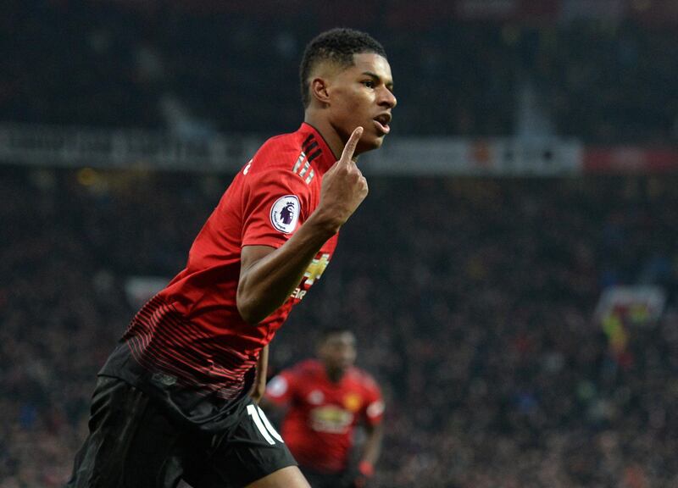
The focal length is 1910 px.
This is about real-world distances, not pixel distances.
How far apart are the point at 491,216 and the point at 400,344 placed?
44.2ft

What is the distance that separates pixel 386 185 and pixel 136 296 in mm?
14574

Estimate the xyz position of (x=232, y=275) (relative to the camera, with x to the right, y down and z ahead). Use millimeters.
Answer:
(-351, 105, 6312)

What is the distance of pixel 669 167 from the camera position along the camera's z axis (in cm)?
5603

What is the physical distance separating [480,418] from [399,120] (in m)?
21.4

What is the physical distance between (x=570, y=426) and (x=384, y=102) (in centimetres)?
3078

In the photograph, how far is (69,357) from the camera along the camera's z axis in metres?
37.1

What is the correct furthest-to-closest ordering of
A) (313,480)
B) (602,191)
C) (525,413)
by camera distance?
(602,191), (525,413), (313,480)

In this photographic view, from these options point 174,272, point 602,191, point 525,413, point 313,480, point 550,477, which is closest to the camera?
point 313,480

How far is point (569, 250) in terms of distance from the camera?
51594 mm

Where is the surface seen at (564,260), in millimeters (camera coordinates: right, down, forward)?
(6017, 442, 51156)

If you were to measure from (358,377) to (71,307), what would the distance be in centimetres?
2598

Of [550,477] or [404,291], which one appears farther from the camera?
[404,291]

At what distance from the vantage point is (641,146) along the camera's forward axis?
2221 inches

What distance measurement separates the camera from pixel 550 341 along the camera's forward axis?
43.0 meters

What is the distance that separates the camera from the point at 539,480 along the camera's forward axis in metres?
30.8

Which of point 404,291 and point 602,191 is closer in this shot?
point 404,291

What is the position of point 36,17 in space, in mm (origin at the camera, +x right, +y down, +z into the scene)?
(-8696, -6525, 55062)

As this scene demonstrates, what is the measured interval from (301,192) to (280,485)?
1.55 metres

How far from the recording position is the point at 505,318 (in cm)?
4531

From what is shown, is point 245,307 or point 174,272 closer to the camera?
point 245,307

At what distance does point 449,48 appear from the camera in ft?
199

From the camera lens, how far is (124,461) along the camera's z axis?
644 centimetres
